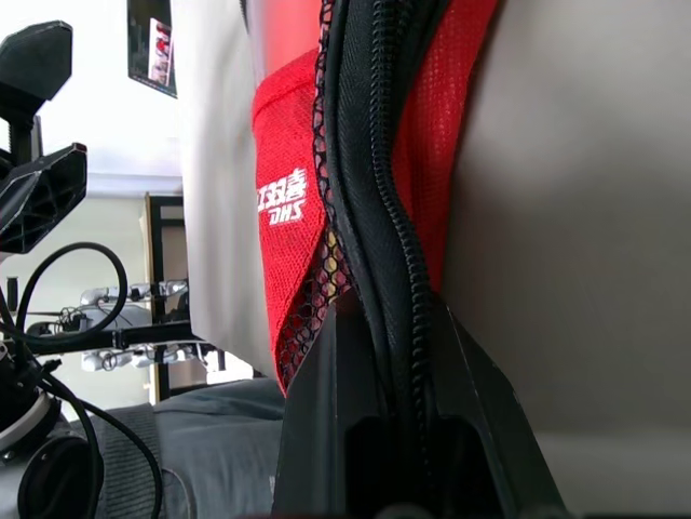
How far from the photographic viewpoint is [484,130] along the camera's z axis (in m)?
0.10

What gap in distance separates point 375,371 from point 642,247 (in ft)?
0.17

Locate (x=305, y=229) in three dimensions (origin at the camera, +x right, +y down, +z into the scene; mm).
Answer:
(-9, -8, 112)

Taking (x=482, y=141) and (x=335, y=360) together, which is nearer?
(x=335, y=360)

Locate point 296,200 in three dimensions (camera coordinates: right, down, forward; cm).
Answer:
(-1.2, -1.6, 11.8)

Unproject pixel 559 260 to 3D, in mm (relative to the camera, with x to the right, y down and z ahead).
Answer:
(44, 0, 85)

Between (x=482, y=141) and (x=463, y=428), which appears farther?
(x=482, y=141)

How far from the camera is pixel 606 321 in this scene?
0.08 m

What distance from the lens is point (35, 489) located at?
304 millimetres

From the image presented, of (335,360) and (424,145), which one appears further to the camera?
(424,145)

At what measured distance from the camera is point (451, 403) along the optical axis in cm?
6.2

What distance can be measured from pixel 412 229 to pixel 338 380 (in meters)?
0.03

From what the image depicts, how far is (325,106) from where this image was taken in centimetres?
8.6

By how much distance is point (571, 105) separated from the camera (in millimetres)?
82

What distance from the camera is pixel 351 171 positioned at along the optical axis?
8.1 cm

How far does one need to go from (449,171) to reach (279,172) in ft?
0.17

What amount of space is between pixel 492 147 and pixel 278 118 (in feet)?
0.22

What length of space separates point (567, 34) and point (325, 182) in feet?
0.18

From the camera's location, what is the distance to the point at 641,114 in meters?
0.07

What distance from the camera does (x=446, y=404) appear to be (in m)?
0.06

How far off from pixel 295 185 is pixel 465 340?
67mm
